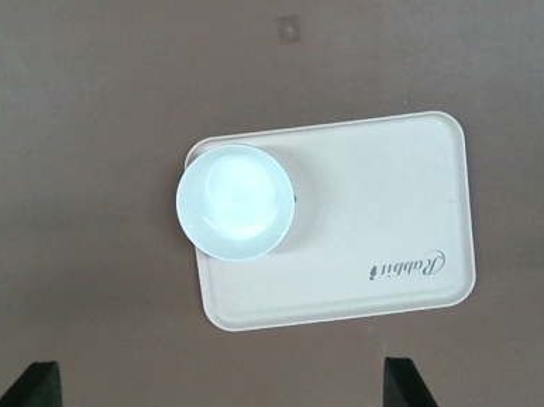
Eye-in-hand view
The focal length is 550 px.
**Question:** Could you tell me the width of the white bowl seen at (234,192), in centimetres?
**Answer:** 12.0 centimetres.

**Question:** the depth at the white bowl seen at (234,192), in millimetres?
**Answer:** 588 millimetres.

